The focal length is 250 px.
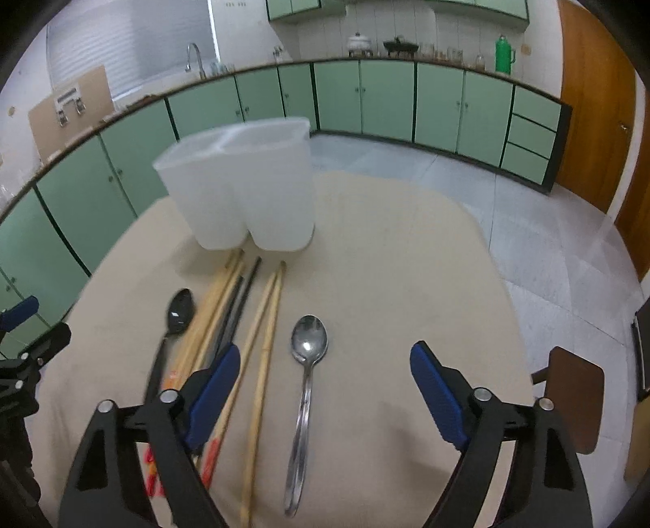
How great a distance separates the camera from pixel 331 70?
1606 millimetres

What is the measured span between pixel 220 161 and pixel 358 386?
202mm

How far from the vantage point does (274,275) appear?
239 mm

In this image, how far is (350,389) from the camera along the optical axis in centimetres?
16.2

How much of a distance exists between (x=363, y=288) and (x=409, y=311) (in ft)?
0.150

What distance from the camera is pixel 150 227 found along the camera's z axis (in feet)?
1.104

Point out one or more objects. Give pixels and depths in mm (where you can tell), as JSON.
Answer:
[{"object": "white two-compartment holder", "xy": [240, 190], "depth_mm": 203}, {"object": "black spoon", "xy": [180, 310], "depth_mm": 209}, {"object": "silver spoon", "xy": [308, 341], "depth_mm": 184}, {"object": "brown stool", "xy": [573, 398]}]

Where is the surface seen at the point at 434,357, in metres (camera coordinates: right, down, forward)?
(0.046, 0.034, 0.093)

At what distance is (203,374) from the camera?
8.1 centimetres

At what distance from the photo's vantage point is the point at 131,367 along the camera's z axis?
176 millimetres

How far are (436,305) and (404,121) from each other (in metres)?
2.000

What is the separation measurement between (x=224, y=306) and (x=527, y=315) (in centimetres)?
100.7

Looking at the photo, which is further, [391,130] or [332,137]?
[332,137]

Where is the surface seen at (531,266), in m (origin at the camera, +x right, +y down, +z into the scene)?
(0.962, -0.045, 0.865)

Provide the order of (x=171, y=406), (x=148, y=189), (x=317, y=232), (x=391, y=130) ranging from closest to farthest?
(x=171, y=406), (x=317, y=232), (x=148, y=189), (x=391, y=130)

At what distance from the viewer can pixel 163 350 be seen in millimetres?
189

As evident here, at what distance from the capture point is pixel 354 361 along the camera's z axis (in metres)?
0.176

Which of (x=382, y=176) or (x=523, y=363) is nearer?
(x=523, y=363)
